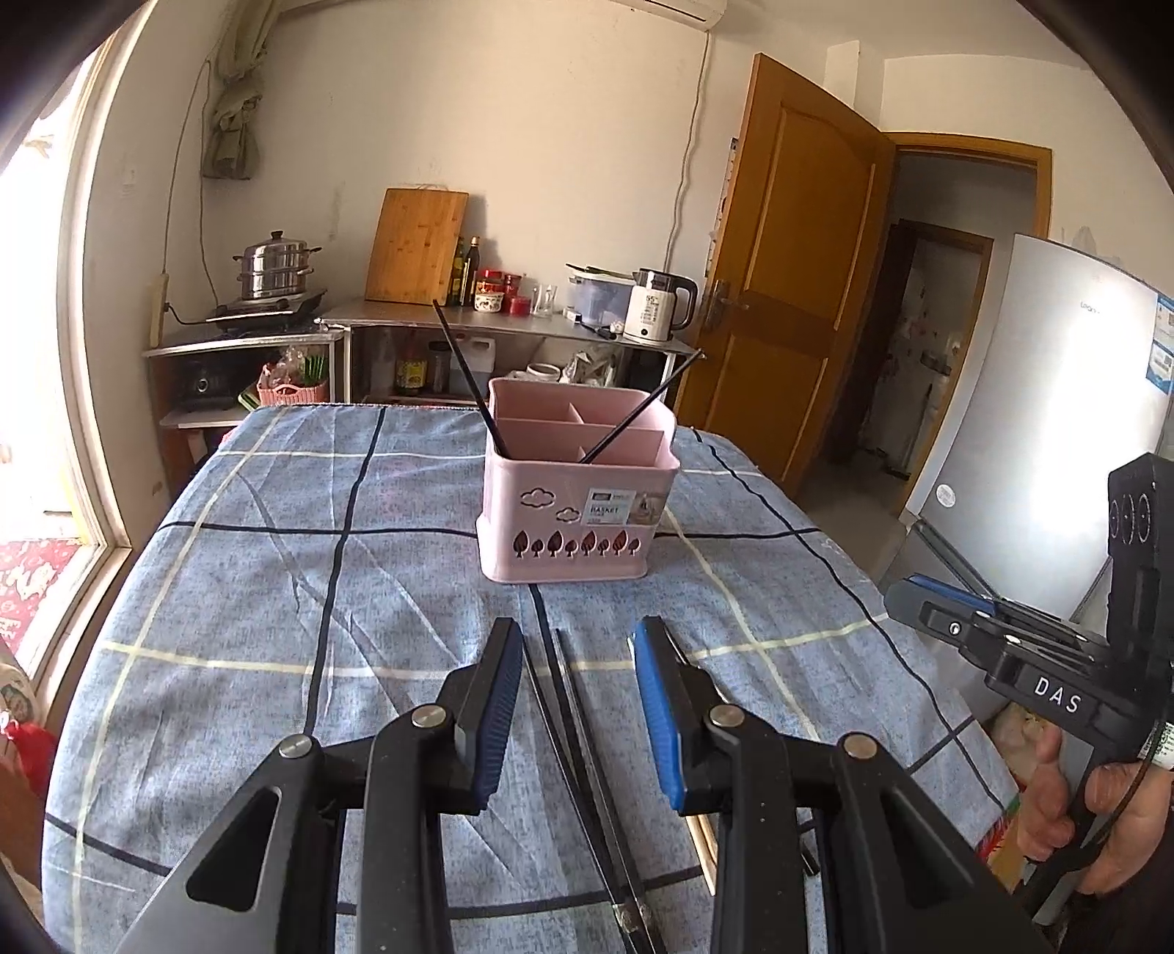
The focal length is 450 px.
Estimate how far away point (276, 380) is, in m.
1.100
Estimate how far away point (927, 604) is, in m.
0.150
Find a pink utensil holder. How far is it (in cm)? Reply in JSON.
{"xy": [556, 518], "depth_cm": 34.8}
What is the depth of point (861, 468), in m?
3.160
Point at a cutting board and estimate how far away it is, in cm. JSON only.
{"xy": [417, 233], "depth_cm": 130.1}
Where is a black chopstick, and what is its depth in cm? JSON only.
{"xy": [499, 442], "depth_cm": 32.8}
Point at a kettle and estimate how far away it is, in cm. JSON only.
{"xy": [654, 296], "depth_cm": 126.3}
